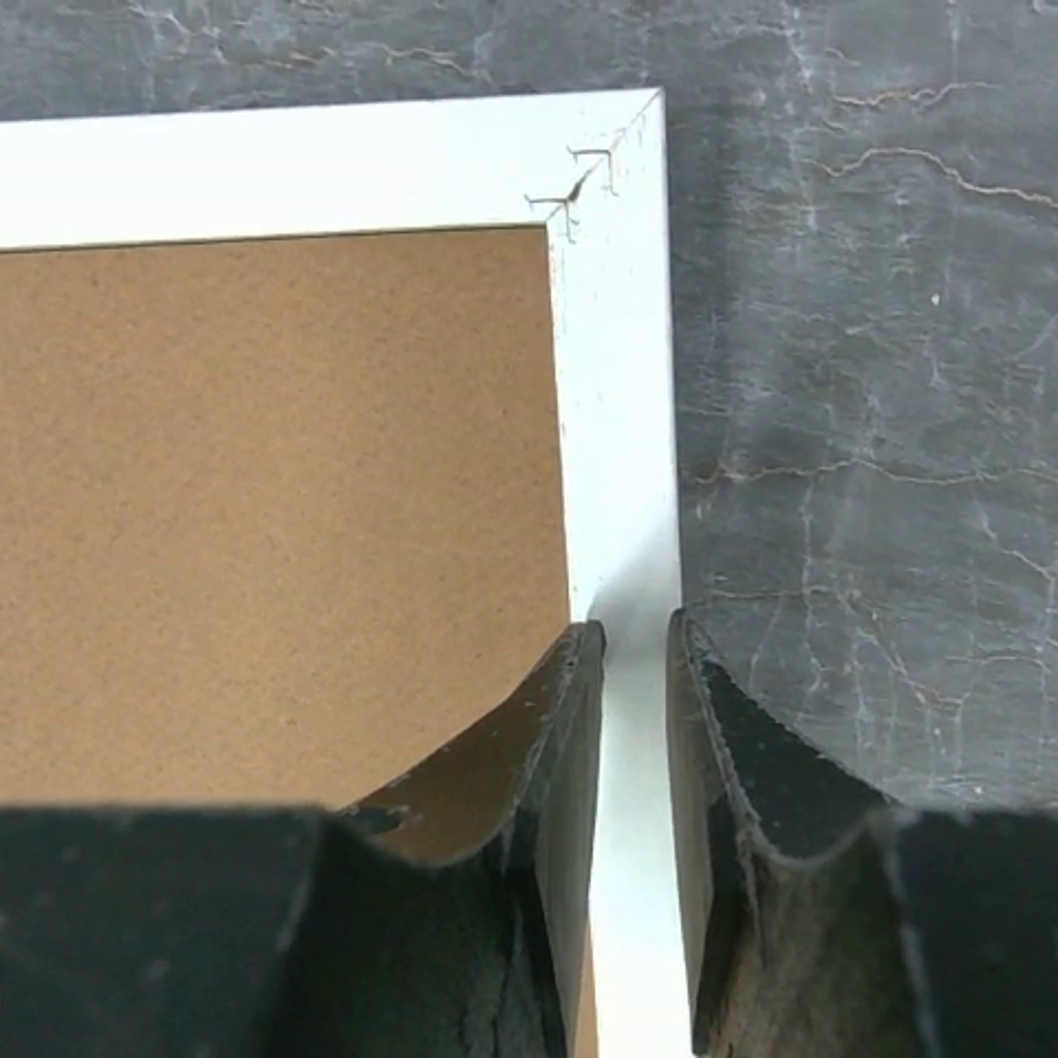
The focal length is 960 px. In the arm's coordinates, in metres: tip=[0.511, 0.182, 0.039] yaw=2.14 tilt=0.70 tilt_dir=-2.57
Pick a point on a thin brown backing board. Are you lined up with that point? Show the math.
Thin brown backing board: at (139, 530)
Going straight down, the gripper lands at: (629, 631)
Error right in the image ≈ -0.080 m
Error up in the image ≈ 0.016 m
Image right, in the arm's axes = (cos(yaw), sin(yaw)) = (cos(2.14), sin(2.14)) = (-0.539, 0.842)
Image up, in the arm's axes = (-sin(yaw), cos(yaw)) = (-0.842, -0.539)
Move = error right · image right + error up · image up = -0.080 · (-0.539, 0.842) + 0.016 · (-0.842, -0.539) = (0.030, -0.076) m
New position = tip + move = (0.511, 0.182) + (0.030, -0.076) = (0.541, 0.106) m
Distance to move = √(0.030² + (-0.076)²) = 0.082 m
Lined up (within 0.02 m)? 0.082 ≥ 0.02, so no
